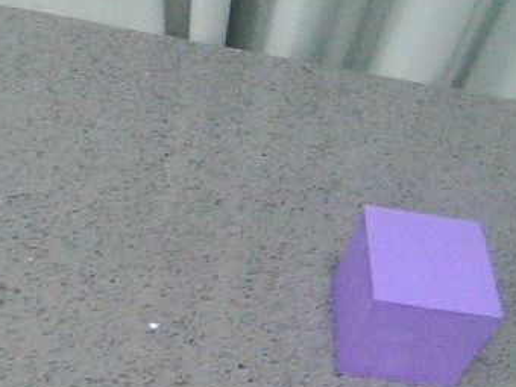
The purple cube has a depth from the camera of 335 mm.
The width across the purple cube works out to 87 mm.
